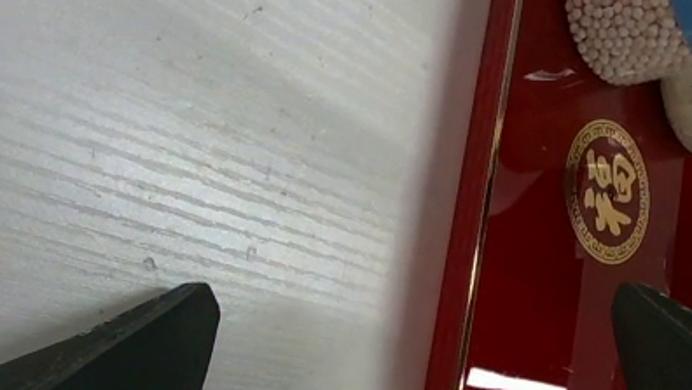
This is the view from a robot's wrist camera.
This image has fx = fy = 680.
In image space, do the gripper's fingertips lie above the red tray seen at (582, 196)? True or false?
False.
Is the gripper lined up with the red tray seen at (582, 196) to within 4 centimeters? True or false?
False.
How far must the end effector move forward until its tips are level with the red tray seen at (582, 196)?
3.3 inches.
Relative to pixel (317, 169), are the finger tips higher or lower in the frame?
Lower.
